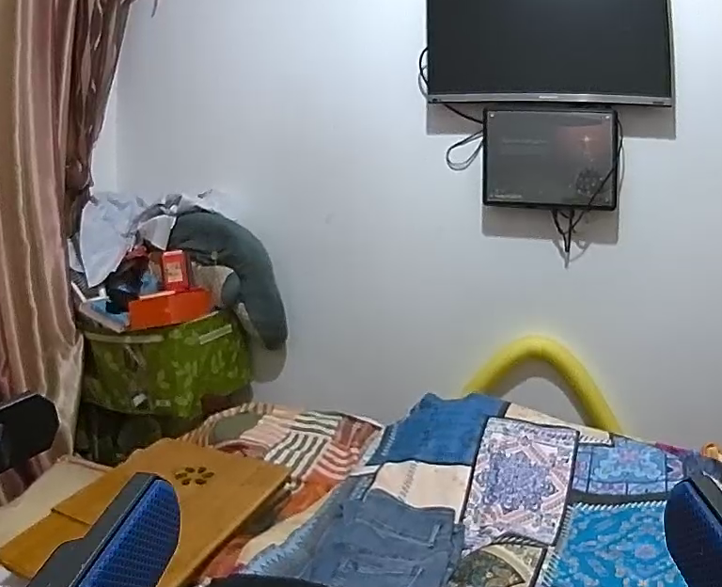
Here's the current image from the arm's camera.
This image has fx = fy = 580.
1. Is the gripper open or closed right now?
It's open
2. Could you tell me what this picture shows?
It shows a bedroom with a patchwork-patterned bed holding folded jeans and a wooden folding table, a wall-mounted screen, and a cluttered green fabric container in the corner beside a curtain.
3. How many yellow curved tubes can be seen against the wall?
Just one
4. How far into the scene is the wooden lap tray seen at x=227, y=492, counting from the camera in m?
Roughly 0.99 m.
